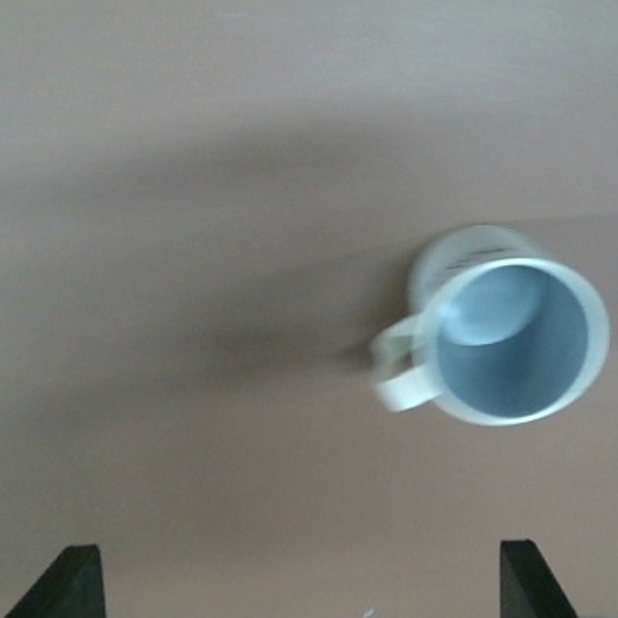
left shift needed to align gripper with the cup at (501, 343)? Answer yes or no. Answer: no
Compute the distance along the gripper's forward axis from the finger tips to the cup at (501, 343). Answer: Estimated 9.5 inches.
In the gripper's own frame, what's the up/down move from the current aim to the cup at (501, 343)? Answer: 0.4 inches up in the wrist view.
